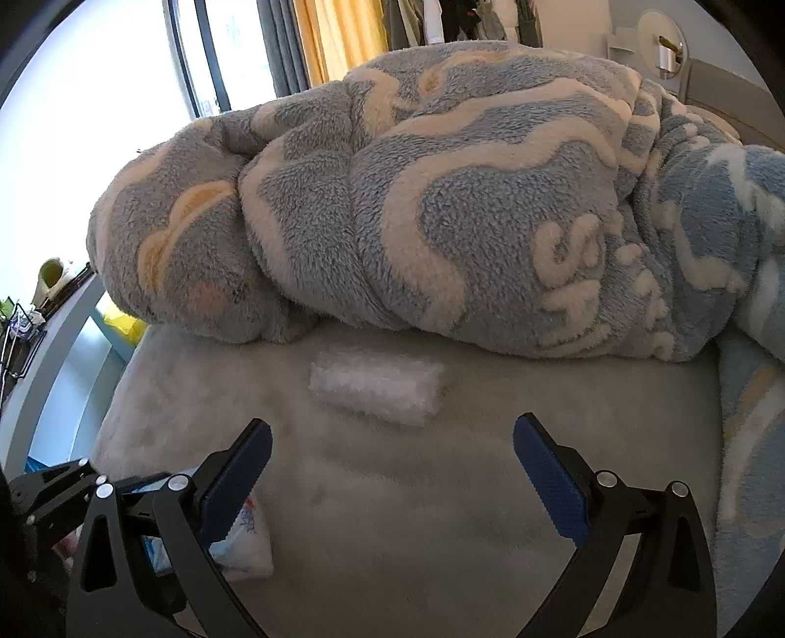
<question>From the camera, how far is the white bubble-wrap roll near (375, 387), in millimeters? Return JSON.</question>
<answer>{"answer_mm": 138}</answer>
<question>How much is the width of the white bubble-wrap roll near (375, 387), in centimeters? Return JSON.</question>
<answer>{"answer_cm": 3.1}</answer>
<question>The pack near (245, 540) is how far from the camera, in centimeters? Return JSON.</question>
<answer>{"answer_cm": 9.4}</answer>
